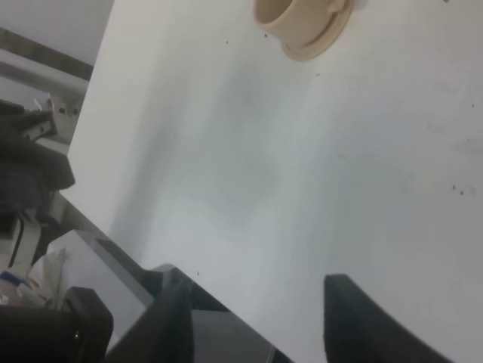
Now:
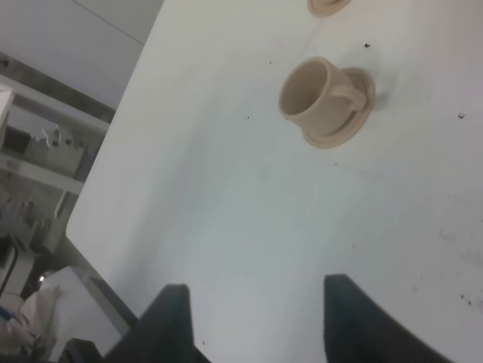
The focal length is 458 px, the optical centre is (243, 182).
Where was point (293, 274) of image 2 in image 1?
[281, 194]
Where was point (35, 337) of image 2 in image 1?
[46, 299]
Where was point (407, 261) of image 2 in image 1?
[395, 161]
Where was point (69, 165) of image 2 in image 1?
[65, 133]
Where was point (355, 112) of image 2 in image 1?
[336, 13]
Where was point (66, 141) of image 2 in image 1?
[60, 109]
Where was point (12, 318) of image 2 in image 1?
[21, 283]
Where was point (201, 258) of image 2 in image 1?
[190, 192]
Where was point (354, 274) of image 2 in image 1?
[341, 184]
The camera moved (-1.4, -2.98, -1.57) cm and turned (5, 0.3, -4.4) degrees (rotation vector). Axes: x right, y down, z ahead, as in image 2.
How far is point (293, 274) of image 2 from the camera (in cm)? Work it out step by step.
Match in image 1: (281, 194)
Lens distortion: small
Without the rotation = (281, 194) rotated by (-5, -0.3, 4.4) degrees = (276, 237)
Shift in y = 237 − 274 = -37 px
Pixels from centre = 237 − 182 = 55 px
Depth = (focal length × move down − pixels from centre × move ahead) ÷ shift = (458 × (-2.98) − 55 × (-1.57)) ÷ (-37) = (-1364.84 − (-86.35)) ÷ (-37) = -1278.49 ÷ (-37) = 34.6 cm
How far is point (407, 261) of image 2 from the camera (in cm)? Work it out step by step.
Match in image 1: (395, 161)
Lens distortion: small
Without the rotation = (395, 161) rotated by (-5, -0.3, 4.4) degrees = (392, 213)
Shift in y = 213 − 261 = -48 px
Pixels from centre = 213 − 182 = 31 px
Depth = (focal length × move down − pixels from centre × move ahead) ÷ shift = (458 × (-2.98) − 31 × (-1.57)) ÷ (-48) = (-1364.84 − (-48.67)) ÷ (-48) = -1316.17 ÷ (-48) = 27.4 cm
